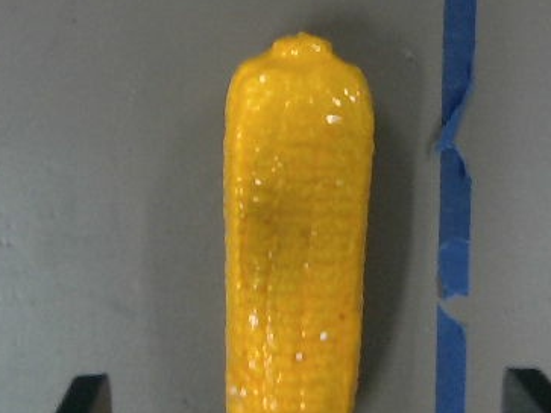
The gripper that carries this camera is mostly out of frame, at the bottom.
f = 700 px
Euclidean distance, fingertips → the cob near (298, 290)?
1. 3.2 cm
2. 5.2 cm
1
